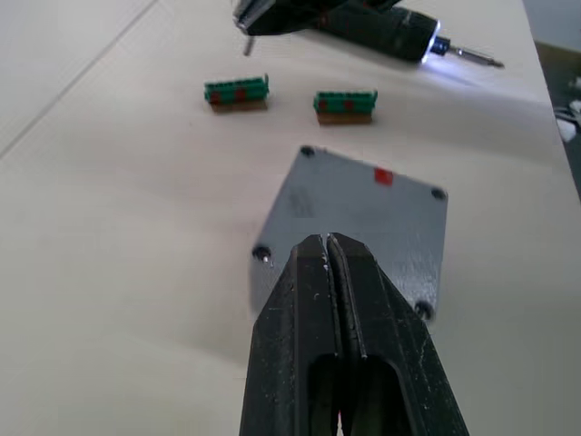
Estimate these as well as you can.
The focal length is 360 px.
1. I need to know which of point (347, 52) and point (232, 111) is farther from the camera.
It's point (347, 52).
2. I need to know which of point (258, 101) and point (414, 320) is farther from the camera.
It's point (258, 101).
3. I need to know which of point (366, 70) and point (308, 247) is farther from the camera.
It's point (366, 70).
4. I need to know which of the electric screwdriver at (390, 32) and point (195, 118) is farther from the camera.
It's the electric screwdriver at (390, 32).
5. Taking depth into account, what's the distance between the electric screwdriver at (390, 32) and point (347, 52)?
roughly 4 centimeters
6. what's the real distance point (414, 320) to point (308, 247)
About 3 centimeters, straight-line.
